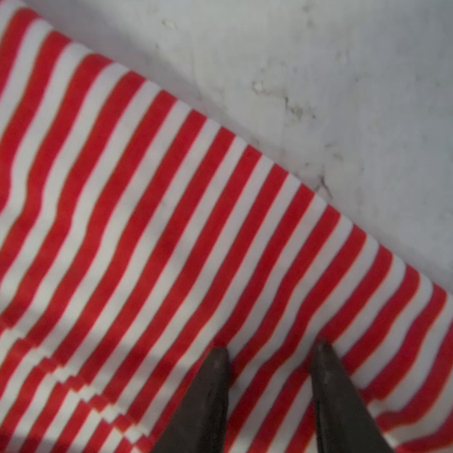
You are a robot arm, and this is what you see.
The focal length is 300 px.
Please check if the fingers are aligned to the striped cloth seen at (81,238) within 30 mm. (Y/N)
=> N.
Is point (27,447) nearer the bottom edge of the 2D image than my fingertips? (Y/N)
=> Y.
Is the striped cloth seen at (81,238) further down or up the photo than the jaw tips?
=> Up.
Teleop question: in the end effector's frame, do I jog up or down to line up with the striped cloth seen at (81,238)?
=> up
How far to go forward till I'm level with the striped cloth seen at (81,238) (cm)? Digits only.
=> 0.8
